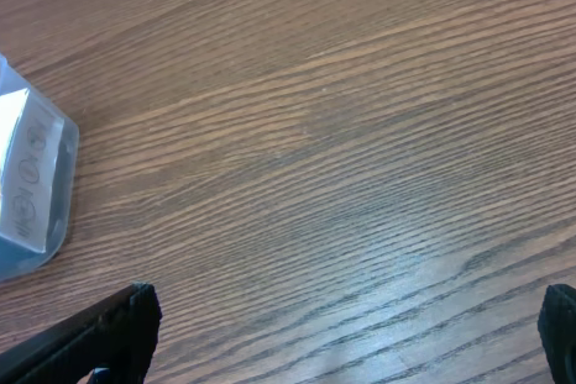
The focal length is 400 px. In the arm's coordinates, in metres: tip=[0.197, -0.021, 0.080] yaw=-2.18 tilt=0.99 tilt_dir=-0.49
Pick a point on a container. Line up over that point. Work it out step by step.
Container: at (14, 132)
Going straight down, the gripper lands at: (383, 351)
Offset right in the picture ≈ -0.205 m
Offset up in the picture ≈ 0.113 m
Picture right, in the arm's axes = (cos(yaw), sin(yaw)) = (cos(-2.18), sin(-2.18)) = (-0.572, -0.820)
Picture up, in the arm's axes = (-sin(yaw), cos(yaw)) = (0.820, -0.572)
Move = offset right × picture right + offset up × picture up = -0.205 × (-0.572, -0.820) + 0.113 × (0.820, -0.572) = (0.210, 0.103) m
Goal = tip + move = (0.197, -0.021) + (0.210, 0.103) = (0.407, 0.082) m
Distance to move = √(0.210² + 0.103²) = 0.234 m
Lined up before moving (within 0.02 m)? 0.234 ≥ 0.02, so no
